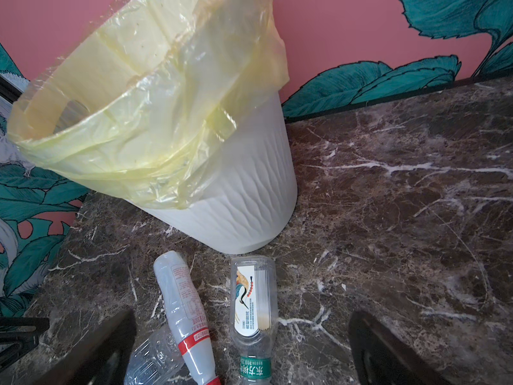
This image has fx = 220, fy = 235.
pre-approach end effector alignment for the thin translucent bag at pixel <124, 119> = Left: 7.5 cm and up: 6.8 cm
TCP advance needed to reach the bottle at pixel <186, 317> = 14.7 cm
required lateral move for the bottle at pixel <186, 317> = Left
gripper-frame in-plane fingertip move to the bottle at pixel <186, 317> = Left: 8.0 cm and down: 19.9 cm
